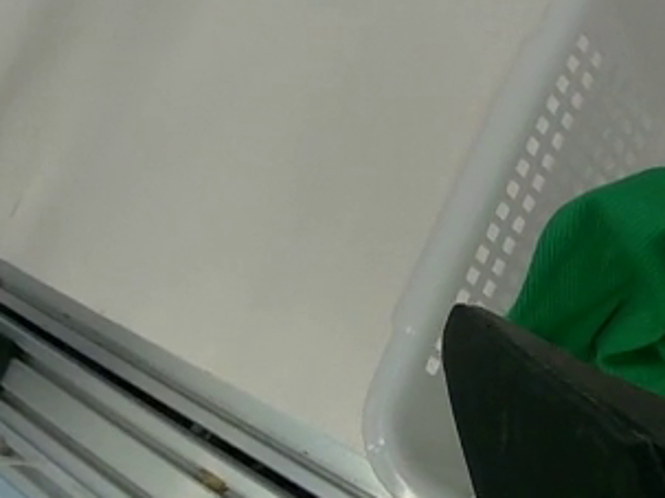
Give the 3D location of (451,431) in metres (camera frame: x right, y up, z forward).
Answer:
(0.048, -0.075, 0.370)

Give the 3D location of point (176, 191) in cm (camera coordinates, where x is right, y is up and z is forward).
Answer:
(-10.7, 3.9, 58.3)

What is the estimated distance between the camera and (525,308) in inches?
11.85

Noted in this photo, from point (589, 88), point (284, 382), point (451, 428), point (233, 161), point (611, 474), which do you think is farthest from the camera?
point (233, 161)

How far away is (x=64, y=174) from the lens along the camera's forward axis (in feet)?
2.101

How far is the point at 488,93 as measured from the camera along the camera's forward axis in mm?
504

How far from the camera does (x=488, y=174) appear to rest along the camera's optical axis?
37.0 centimetres

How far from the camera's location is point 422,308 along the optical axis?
35.9 centimetres

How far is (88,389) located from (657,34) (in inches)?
15.41

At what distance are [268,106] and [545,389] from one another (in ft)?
1.573

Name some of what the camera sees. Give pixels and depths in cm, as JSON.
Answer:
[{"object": "white perforated plastic basket", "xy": [530, 137], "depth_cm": 37.6}]

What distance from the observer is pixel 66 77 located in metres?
0.680

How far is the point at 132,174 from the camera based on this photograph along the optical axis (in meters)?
0.608

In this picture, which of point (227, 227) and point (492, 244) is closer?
point (492, 244)

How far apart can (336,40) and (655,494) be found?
0.506 m

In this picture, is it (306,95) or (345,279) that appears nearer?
(345,279)

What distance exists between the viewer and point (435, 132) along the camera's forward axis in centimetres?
51.0

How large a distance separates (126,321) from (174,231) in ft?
0.224
